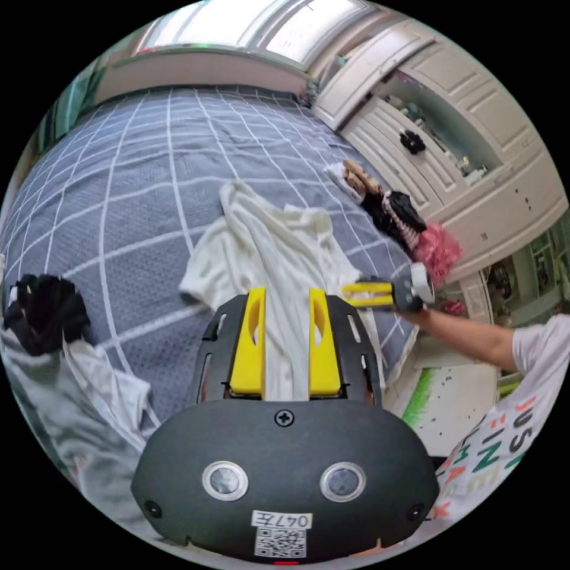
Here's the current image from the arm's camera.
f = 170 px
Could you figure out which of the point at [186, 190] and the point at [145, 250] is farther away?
The point at [186, 190].
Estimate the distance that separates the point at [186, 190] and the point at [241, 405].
0.47 metres.
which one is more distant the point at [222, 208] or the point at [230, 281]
The point at [222, 208].
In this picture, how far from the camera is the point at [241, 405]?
0.05 metres.
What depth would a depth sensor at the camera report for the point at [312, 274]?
0.42 metres.
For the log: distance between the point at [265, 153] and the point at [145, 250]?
0.59 metres.
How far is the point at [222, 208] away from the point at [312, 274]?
0.28 metres.
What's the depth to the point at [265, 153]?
0.54 metres.
